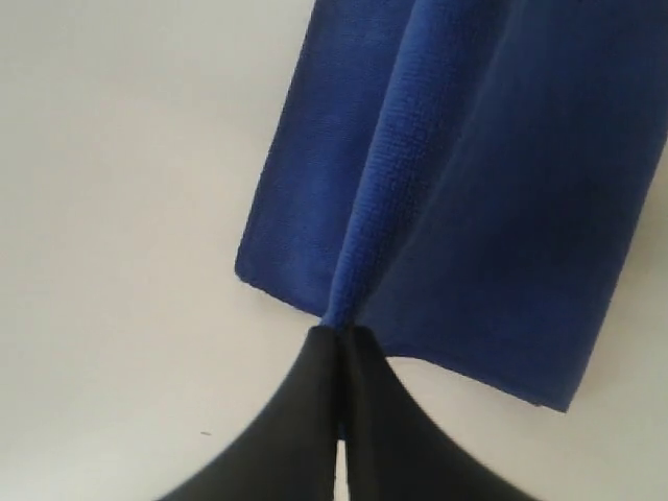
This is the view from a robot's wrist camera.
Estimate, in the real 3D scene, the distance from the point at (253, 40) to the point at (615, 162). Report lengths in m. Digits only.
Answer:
0.203
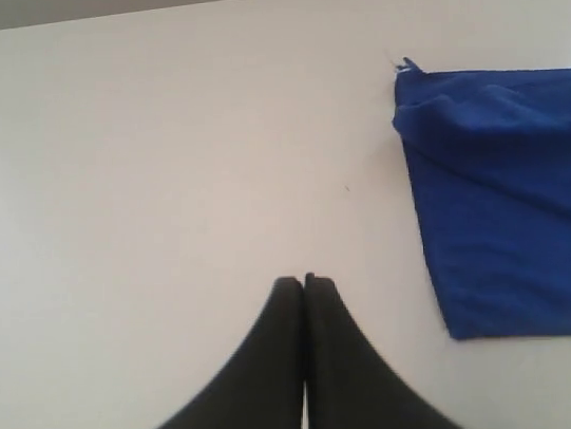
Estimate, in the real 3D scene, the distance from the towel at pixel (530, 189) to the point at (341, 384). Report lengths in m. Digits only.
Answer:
0.391
